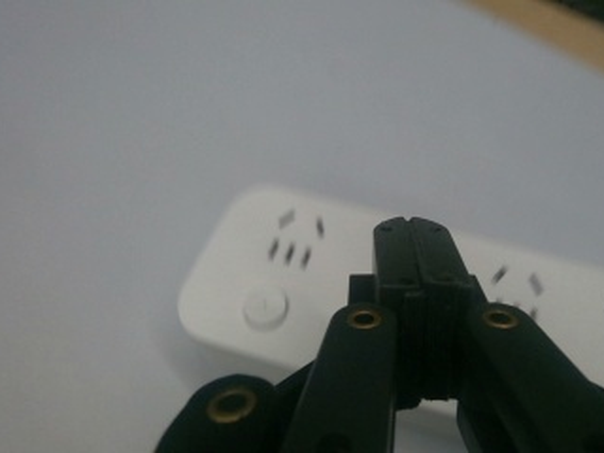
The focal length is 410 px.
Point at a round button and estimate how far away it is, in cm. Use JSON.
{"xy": [267, 308], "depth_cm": 12.8}
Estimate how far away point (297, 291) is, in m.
0.133
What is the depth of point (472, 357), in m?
0.067
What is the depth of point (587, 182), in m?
0.211
